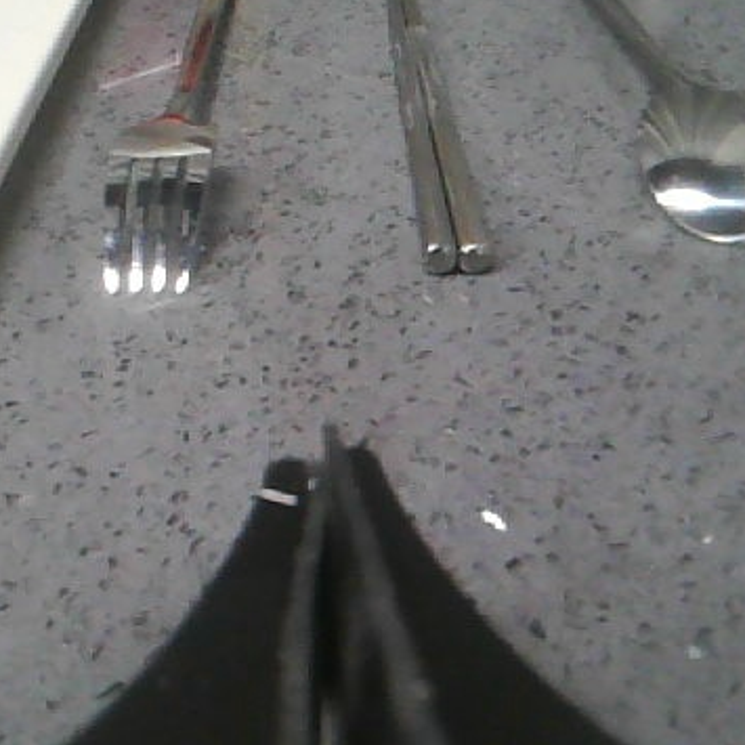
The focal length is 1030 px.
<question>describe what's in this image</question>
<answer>A dark gripper points at a fork, a pair of chopsticks and a spoon laid out on a speckled grey surface, with a white edge at the top left.</answer>
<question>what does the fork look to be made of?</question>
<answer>It looks like shiny metal.</answer>
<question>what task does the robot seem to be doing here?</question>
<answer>probably picking up or sorting cutlery</answer>
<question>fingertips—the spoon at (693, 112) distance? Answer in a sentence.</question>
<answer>The gap between the jaw tips and the spoon at (693, 112) is about 17.9 cm.</answer>
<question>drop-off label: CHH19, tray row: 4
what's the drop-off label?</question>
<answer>CHH19</answer>
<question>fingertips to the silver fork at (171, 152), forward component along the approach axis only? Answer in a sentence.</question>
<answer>The forward distance from the fingertips along the approach axis to the silver fork at (171, 152) is 12.7 cm.</answer>
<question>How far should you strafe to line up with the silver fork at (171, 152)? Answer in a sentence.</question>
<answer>The side offset from the fingertips to the silver fork at (171, 152) works out to 3.5 cm left.</answer>
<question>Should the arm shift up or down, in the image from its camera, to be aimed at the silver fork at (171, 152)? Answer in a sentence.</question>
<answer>To point straight at the silver fork at (171, 152), the robot's hand shifts in its camera picture up.</answer>
